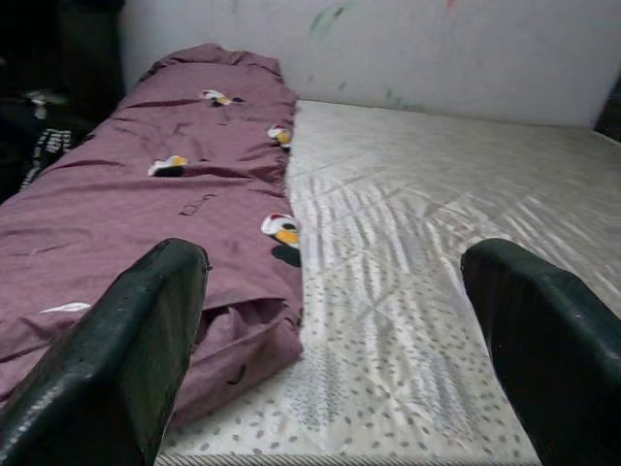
Work out how far pixel (273, 416) is from the camera's viewpoint. Answer in a sentence.
Answer: Pixel (273, 416) sits about 0.392 meters away.
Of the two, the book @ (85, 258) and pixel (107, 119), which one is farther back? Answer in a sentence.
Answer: There isn't a book in this view.
What is the distance between the camera and the duvet @ (147, 223)? Answer in a sentence.
Answer: It's roughly 0.613 meters from the lens.
